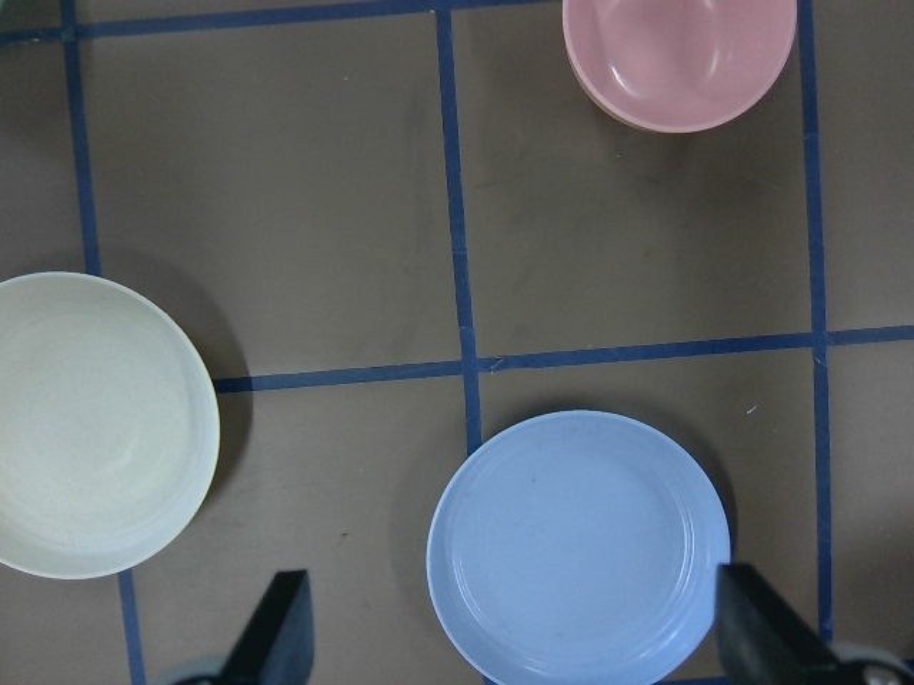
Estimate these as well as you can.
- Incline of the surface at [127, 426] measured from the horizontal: 0 degrees
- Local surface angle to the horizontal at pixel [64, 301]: 28 degrees
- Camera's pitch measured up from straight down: 4 degrees
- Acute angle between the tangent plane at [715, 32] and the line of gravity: 64 degrees
